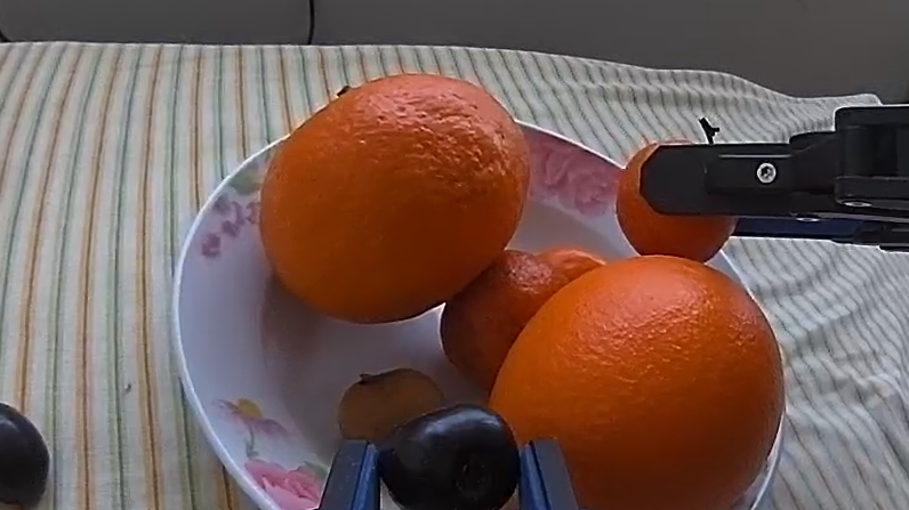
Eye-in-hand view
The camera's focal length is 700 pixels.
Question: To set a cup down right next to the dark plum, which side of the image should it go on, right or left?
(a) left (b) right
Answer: (a)

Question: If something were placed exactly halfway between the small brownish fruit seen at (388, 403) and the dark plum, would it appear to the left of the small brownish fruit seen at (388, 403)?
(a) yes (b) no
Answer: (a)

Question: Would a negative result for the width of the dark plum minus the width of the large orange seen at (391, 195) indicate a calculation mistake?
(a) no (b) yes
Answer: (a)

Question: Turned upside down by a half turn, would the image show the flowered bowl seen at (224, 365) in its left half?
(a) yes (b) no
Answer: (b)

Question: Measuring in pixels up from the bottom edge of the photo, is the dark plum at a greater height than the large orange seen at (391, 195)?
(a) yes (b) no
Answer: (b)

